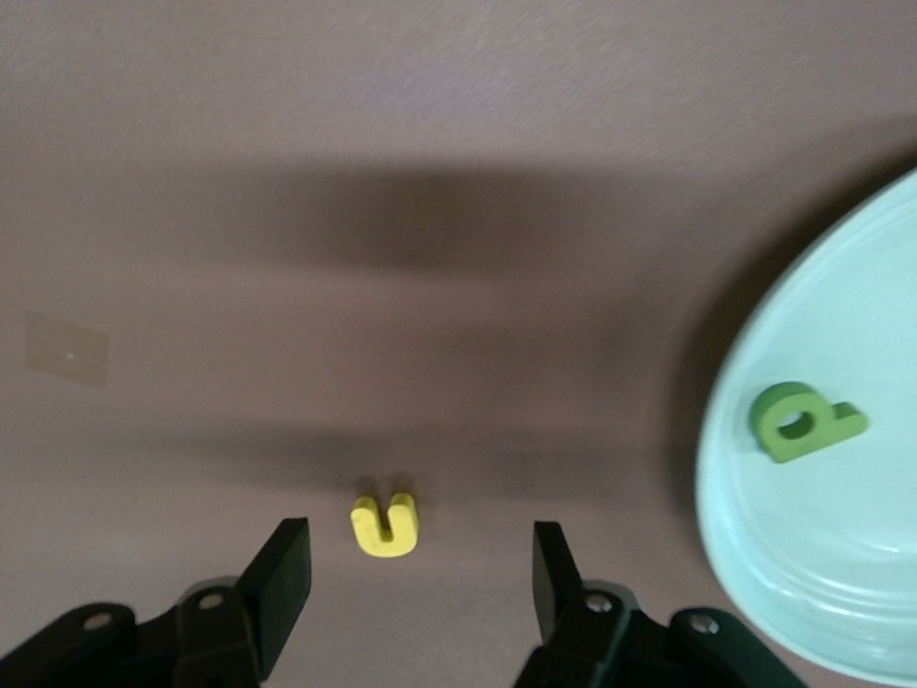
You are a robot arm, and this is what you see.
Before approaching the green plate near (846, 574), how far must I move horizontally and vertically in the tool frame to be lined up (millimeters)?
155 right, 30 down
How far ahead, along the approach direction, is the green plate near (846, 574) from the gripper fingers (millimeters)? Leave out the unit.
37
